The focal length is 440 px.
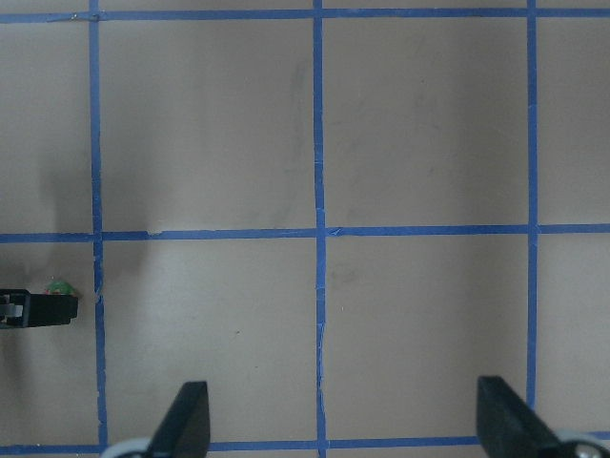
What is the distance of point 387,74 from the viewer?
0.486 m

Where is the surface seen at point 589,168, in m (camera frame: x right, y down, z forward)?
(0.318, -0.070, 0.495)

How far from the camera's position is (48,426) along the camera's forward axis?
0.491 metres

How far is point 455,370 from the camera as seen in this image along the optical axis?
0.500 meters

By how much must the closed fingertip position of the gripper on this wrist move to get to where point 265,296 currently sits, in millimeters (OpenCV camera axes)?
(-58, 15, 332)

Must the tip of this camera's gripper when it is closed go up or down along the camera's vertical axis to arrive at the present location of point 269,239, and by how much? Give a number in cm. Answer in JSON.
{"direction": "up", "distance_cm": 4.9}

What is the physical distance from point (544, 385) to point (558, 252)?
0.503ft

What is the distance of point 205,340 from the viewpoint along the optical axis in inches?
19.38

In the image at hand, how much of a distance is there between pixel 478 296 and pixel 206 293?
0.305 metres

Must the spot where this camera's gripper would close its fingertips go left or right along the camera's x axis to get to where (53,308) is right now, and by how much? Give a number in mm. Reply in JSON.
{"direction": "left", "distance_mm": 239}

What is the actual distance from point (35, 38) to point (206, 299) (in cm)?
33.7

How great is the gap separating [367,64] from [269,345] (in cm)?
33.0

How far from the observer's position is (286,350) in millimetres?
495

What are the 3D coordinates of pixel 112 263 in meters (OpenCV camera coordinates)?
(-0.213, 0.036, 0.486)

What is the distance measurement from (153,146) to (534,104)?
1.387 feet

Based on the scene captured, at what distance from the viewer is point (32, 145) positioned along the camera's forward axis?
0.479 meters

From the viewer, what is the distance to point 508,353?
50.1 cm

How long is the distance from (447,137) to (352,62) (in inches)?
5.28

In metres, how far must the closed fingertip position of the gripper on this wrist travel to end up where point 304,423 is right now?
0.374

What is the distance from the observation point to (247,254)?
49.0cm

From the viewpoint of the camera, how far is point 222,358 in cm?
49.3

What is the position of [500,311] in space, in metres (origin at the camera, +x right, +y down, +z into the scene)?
(0.220, 0.091, 0.499)
